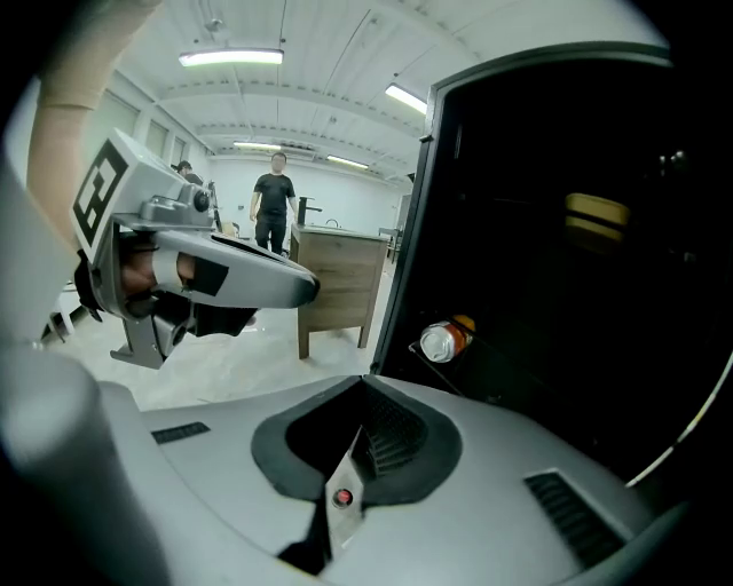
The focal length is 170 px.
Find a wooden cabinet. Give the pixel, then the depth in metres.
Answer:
[338, 287], 0.951 metres

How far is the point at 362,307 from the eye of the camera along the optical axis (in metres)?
1.082

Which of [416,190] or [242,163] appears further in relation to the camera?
[242,163]

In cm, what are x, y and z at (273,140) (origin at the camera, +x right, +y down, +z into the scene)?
(-248.8, -414.7, 357.8)

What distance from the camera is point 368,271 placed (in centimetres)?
99.7

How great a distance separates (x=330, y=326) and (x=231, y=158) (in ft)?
22.161

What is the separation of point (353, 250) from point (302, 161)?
567.8 centimetres

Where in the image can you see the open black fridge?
(573, 264)

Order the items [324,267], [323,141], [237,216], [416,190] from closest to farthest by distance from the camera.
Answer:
[416,190] < [324,267] < [323,141] < [237,216]

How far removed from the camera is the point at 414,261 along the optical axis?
26.1cm

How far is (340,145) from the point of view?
13.017ft

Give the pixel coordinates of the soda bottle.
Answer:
(446, 340)

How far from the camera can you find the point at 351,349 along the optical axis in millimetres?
1197

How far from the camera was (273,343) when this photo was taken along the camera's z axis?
1.095 meters

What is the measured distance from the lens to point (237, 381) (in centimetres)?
74.6

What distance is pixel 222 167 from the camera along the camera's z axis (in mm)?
4050

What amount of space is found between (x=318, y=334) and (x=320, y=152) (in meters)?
5.514

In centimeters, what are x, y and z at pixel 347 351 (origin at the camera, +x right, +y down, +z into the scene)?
(-10.9, 43.2, 116.5)

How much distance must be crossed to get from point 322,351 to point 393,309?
0.971 meters

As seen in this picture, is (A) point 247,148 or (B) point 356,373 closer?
(B) point 356,373
